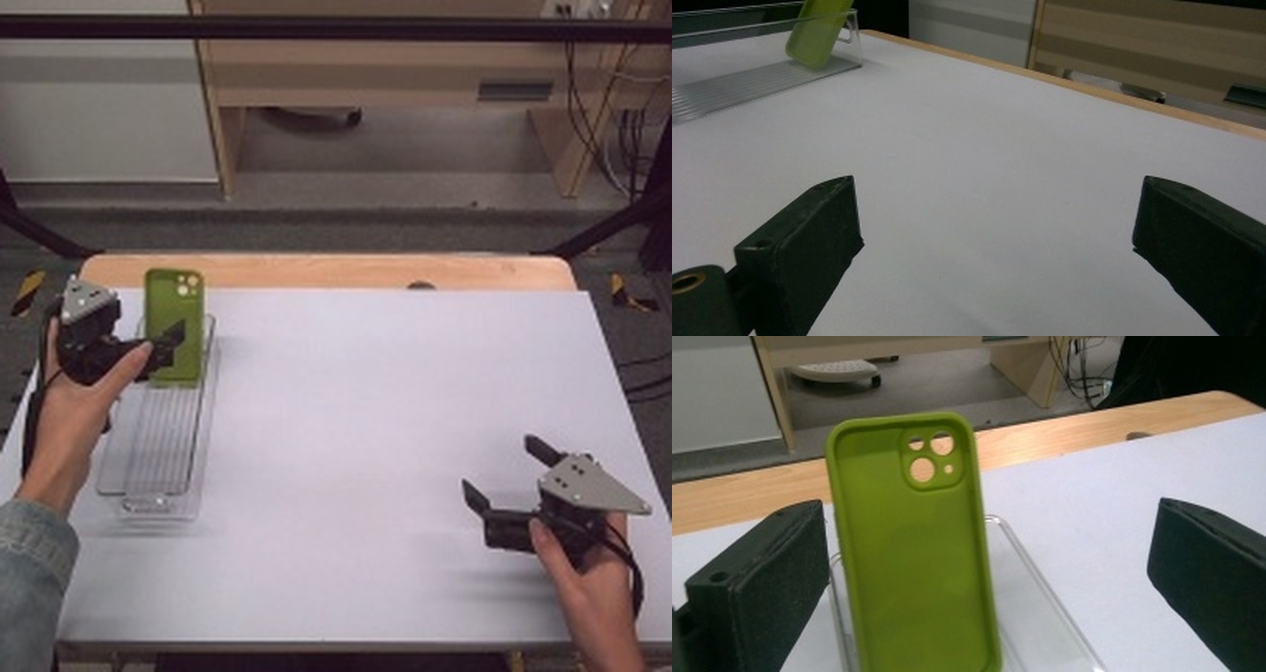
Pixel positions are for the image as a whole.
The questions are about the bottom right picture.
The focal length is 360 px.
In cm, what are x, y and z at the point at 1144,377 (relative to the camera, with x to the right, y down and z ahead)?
(66.9, -48.2, 139.0)

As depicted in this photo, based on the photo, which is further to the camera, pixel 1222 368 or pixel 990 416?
pixel 990 416

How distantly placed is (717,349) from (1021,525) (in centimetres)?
118.1

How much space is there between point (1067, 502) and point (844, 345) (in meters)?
1.151

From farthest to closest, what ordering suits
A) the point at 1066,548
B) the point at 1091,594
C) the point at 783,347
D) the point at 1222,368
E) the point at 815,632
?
the point at 1222,368 > the point at 783,347 > the point at 1066,548 > the point at 1091,594 > the point at 815,632

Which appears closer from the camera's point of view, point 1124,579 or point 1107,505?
point 1124,579

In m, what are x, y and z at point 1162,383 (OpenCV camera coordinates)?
(0.749, -0.470, 1.414)

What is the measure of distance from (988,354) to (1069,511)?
6.648ft

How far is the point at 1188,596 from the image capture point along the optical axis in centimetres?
8.5

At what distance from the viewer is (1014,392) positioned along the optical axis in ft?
6.013

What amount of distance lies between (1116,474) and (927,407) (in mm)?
1393

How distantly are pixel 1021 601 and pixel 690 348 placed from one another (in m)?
1.246

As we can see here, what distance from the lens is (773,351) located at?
112.2 cm

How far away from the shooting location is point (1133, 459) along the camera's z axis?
39.5cm

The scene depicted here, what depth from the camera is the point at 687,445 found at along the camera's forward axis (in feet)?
3.882

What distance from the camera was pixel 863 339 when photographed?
3.992 feet

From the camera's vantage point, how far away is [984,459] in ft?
1.348

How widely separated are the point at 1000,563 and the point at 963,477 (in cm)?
10.5

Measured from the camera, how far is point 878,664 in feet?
0.612

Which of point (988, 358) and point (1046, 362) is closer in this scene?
point (1046, 362)

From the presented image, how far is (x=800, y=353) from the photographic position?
1161 millimetres

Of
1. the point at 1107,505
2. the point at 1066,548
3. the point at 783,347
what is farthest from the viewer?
the point at 783,347

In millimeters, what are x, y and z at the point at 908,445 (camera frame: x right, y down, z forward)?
(-32, -30, 186)
